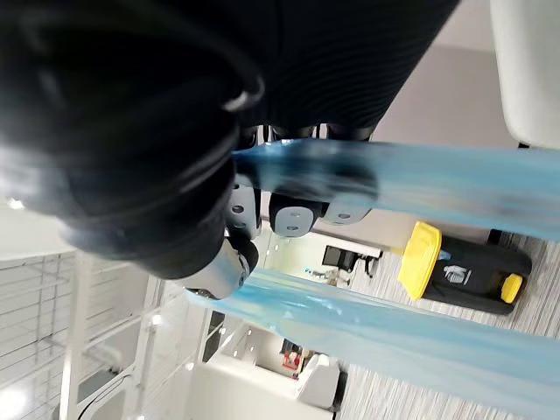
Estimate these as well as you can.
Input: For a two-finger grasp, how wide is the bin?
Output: ~27.0 centimetres
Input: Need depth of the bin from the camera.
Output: ~111.9 centimetres
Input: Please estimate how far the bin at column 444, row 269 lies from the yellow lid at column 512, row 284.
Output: ~25.9 centimetres
